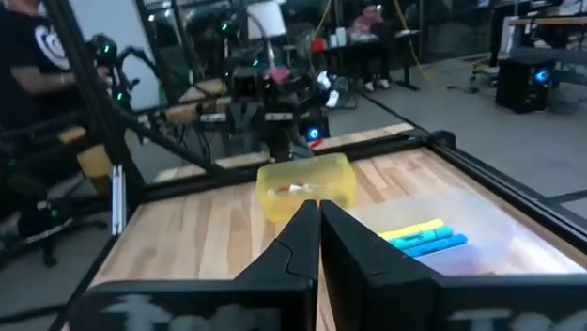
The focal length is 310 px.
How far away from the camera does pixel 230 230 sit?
0.584 meters

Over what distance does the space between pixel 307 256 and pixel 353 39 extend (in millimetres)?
4927

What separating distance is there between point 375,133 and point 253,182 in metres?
0.384

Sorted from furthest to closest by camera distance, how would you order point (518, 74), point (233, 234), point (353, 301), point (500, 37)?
point (500, 37), point (518, 74), point (233, 234), point (353, 301)

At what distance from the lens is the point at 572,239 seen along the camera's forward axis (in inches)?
16.31

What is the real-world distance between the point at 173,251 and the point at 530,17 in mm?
4241

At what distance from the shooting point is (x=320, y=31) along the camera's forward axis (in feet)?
14.677

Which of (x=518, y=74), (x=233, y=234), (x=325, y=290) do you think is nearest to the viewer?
(x=325, y=290)

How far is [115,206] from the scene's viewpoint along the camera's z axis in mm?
662

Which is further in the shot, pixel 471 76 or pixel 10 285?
pixel 471 76

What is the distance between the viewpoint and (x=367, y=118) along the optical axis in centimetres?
353.6

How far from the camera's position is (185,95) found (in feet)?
6.642

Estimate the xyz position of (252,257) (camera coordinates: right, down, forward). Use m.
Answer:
(-0.068, 0.152, 0.508)

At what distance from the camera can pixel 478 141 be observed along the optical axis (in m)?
2.646

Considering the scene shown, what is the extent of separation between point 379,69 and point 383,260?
5191 millimetres

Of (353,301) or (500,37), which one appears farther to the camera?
(500,37)

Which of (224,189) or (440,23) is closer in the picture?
(224,189)

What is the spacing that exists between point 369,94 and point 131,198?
4.147 m

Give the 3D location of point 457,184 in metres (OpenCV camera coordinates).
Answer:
(0.325, 0.038, 0.601)

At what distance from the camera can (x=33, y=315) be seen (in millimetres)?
1649

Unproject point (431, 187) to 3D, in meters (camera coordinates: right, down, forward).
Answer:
(0.274, 0.044, 0.606)

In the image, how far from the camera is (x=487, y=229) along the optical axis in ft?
1.558

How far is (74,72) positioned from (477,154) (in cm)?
264.7
